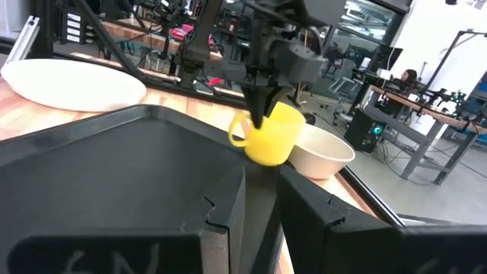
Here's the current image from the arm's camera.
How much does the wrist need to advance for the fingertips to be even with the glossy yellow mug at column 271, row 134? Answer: Looks like 0.279 m.
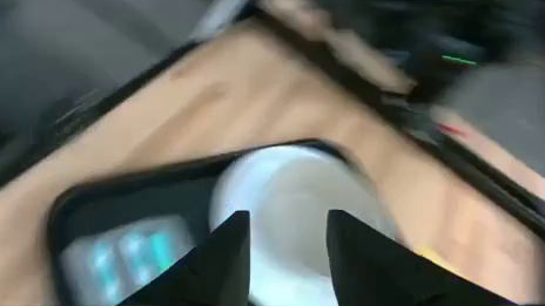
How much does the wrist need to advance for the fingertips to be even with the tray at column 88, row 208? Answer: Looks like 0.299 m.
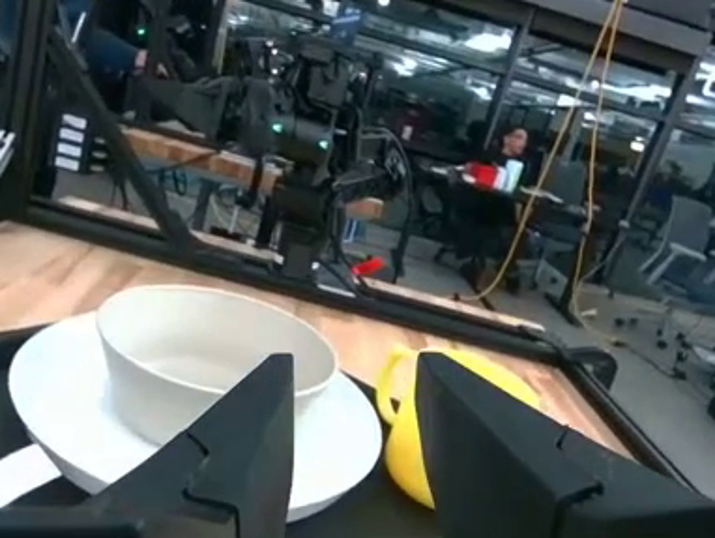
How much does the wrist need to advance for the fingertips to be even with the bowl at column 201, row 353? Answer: Looks like 0.349 m.
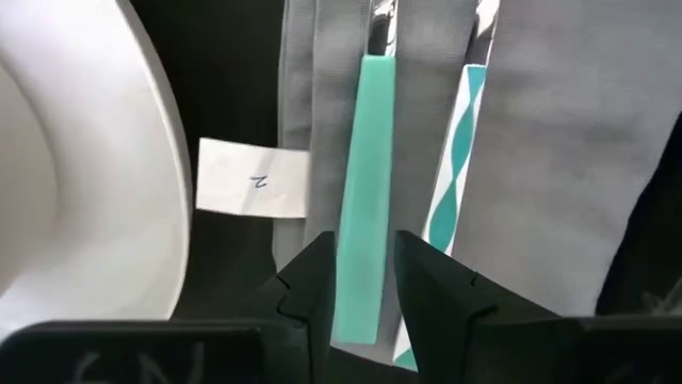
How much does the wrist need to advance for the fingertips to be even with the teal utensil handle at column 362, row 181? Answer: Looks like 0.015 m.
